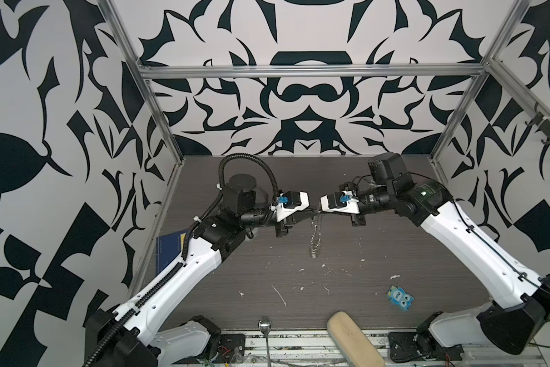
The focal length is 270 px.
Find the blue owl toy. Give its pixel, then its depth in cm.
(397, 295), 83.4 cm
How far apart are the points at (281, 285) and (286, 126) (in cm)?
63.5
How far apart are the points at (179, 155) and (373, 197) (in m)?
0.98
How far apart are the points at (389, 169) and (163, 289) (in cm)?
46.1
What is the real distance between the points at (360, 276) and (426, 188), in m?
0.49
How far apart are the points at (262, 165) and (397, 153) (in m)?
0.27
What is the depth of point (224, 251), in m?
0.53
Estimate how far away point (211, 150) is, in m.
1.25
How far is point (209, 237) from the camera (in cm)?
53.2
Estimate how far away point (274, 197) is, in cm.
65.7
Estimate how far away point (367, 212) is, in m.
0.60
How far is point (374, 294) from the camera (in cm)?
85.1
